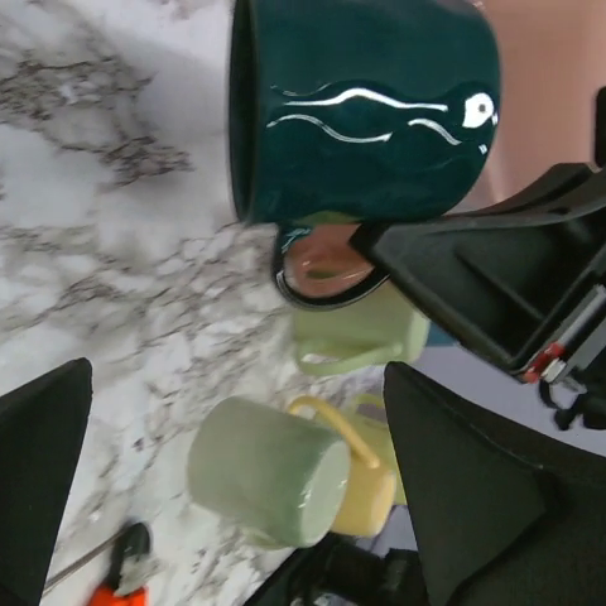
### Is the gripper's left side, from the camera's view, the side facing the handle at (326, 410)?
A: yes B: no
B: no

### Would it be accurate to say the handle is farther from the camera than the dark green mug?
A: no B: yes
B: yes

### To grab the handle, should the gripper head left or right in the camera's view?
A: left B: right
B: right

